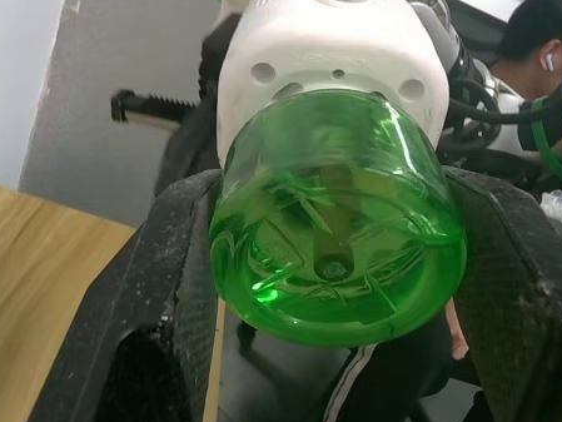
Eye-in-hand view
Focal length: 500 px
**Question:** the green bottle how wide
**Answer:** 4.0 cm

